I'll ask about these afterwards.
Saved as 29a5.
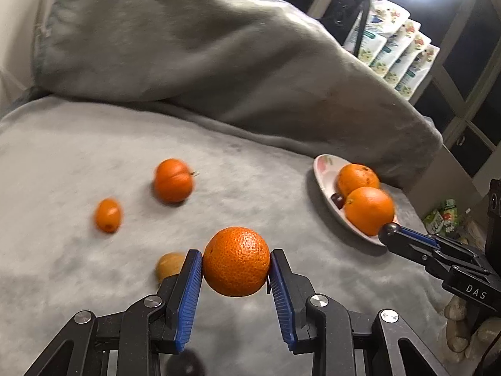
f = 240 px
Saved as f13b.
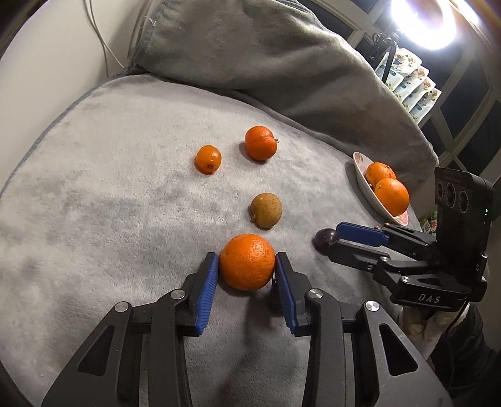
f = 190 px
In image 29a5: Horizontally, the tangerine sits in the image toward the left.
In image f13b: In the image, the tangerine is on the right.
